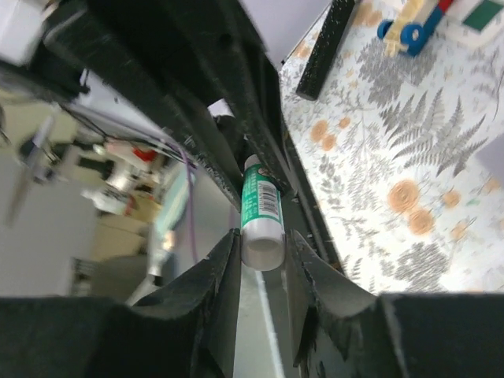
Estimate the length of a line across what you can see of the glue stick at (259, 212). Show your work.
Real size: about 1.8 cm
Opposite edges: (242, 213), (281, 212)
Size in pixels = sqrt((281 - 242)^2 + (213 - 212)^2) = 39 px
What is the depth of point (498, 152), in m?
0.335
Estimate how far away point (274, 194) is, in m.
0.168
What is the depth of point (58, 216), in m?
2.335
